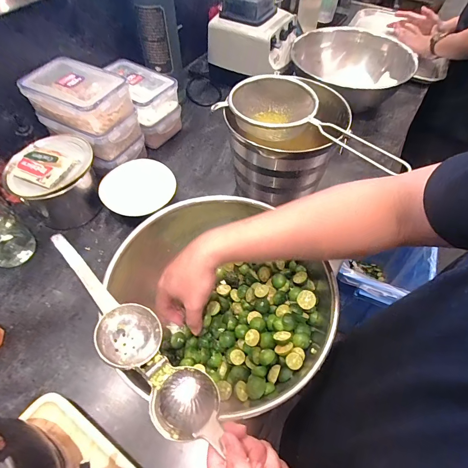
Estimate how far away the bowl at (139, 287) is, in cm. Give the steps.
Edge pixels: (103, 283), (336, 283)
Physical size ≈ 37.6 cm
Size in the image = 336 - 103 = 233 px
Focal length ≈ 300 px
Distance from the camera = focal length * physical size / size in the image = 300 * 37.6 / 233 = 48.4 cm
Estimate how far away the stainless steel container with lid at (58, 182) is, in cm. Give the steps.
Edge pixels: (2, 182), (98, 182)
Physical size ≈ 19.1 cm
Size in the image = 98 - 2 = 96 px
Distance from the camera = focal length * physical size / size in the image = 300 * 19.1 / 96 = 59.7 cm
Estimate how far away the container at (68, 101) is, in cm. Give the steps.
Edge pixels: (28, 73), (127, 115)
Physical size ≈ 21.8 cm
Size in the image = sqrt((127 - 28)^2 + (115 - 73)^2) = 108 px
Distance from the camera = focal length * physical size / size in the image = 300 * 21.8 / 108 = 60.6 cm
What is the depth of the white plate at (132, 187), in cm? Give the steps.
Edge pixels: (98, 186), (176, 186)
Physical size ≈ 15.8 cm
Size in the image = 176 - 98 = 78 px
Distance from the camera = focal length * physical size / size in the image = 300 * 15.8 / 78 = 60.8 cm
